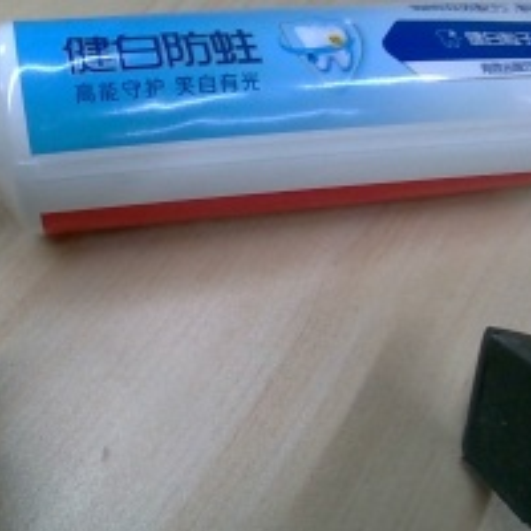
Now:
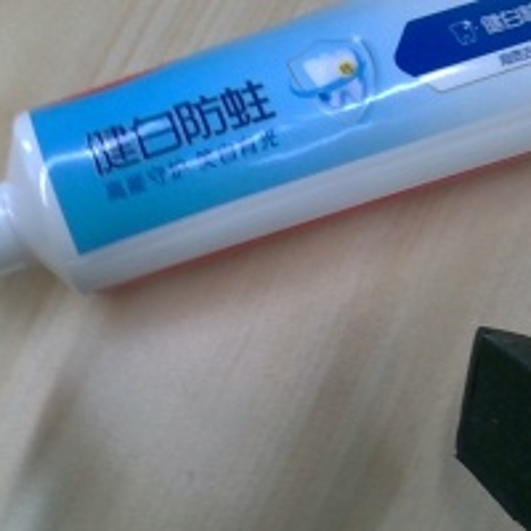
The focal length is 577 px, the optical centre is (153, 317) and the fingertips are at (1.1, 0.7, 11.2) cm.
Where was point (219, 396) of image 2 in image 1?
[156, 372]
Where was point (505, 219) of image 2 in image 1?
[475, 247]
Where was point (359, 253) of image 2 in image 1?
[327, 254]
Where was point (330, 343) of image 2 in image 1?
[286, 336]
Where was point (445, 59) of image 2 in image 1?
[430, 54]
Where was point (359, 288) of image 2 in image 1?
[324, 287]
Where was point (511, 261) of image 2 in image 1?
[479, 286]
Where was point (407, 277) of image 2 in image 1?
[374, 285]
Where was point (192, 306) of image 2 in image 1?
[146, 278]
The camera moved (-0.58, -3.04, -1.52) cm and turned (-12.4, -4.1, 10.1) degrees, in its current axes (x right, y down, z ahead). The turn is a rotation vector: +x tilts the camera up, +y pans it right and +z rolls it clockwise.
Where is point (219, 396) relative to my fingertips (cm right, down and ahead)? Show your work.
Match in image 1: (156, 372)
Lens distortion: small
Corrected for the turn = (156, 372) rotated by (12.4, 4.1, -10.1) degrees = (196, 242)
Disparity in y = 242 − 396 = -154 px
Pixels from centre = 242 − 317 = -75 px
Depth = (focal length × move down − pixels from centre × move ahead) / disparity = (577 × (-3.04) − (-75) × (-1.52)) / (-154) = (-1754.08 − 114) / (-154) = -1868.08 / (-154) = 12.1 cm
Right of the camera = (x − centre x) × depth / focal length = (219 − 153) × 12.1 / 577 = 1.4 cm
Down from the camera = (y − centre y) × depth / focal length = (396 − 317) × 12.1 / 577 = 1.7 cm
Offset = (right, down, depth) − fingertips = (1.4, 1.7, 12.1) − (1.1, 0.7, 11.2) = (0.3, 1.0, 0.9) cm
Between the fingers? maybe
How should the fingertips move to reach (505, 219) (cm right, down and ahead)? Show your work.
Match in image 1: (475, 247)
Lens distortion: small
Corrected for the turn = (475, 247) rotated by (12.4, 4.1, -10.1) degrees = (524, 42)
Disparity in y = 42 − 219 = -177 px
Pixels from centre = 42 − 317 = -275 px
Depth = (focal length × move down − pixels from centre × move ahead) / disparity = (577 × (-3.04) − (-275) × (-1.52)) / (-177) = (-1754.08 − 418) / (-177) = -2172.08 / (-177) = 12.3 cm
Right of the camera = (x − centre x) × depth / focal length = (505 − 153) × 12.3 / 577 = 7.5 cm
Down from the camera = (y − centre y) × depth / focal length = (219 − 317) × 12.3 / 577 = -2.1 cm
Offset = (right, down, depth) − fingertips = (7.5, -2.1, 12.3) − (1.1, 0.7, 11.2) = (6.4, -2.8, 1.1) cm
Between the fingers? no
